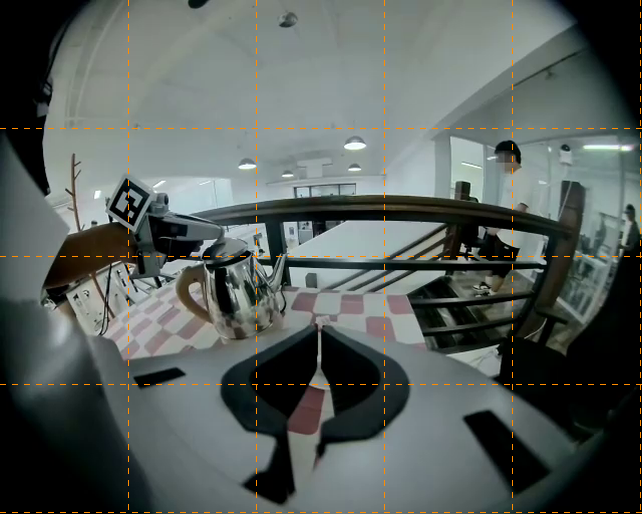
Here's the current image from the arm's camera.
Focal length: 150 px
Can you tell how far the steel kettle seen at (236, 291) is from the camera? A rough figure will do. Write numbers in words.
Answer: Twenty-five centimetres
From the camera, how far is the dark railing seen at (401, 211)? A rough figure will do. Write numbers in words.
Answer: Forty-two centimetres
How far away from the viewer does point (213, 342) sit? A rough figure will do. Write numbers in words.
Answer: Twenty-eight centimetres
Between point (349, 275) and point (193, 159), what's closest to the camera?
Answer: Point (349, 275)
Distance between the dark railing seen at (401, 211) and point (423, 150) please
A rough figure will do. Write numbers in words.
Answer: Three hundred twenty-six centimetres
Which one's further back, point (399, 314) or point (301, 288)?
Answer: Point (301, 288)
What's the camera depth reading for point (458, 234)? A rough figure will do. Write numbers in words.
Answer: One hundred fifty-four centimetres
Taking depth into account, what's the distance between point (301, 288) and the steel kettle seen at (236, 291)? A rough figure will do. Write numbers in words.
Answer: Twenty-seven centimetres
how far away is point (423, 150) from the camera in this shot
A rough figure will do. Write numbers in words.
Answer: Two hundred thirty-two centimetres
